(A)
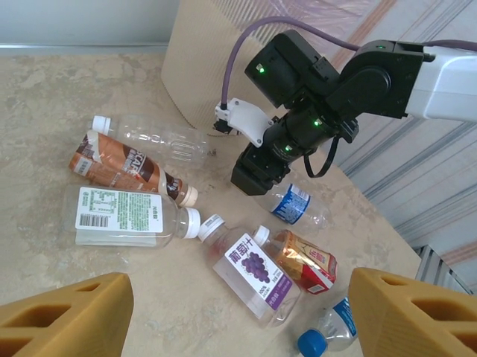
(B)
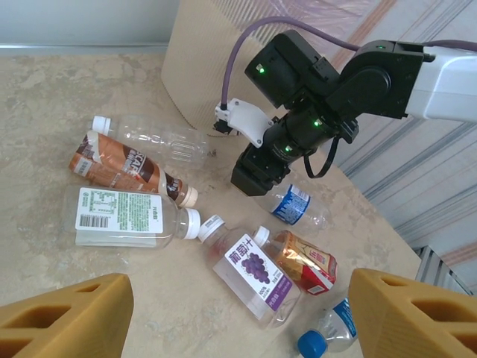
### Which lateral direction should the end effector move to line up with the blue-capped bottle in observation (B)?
Right.

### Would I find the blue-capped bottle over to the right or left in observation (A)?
Right.

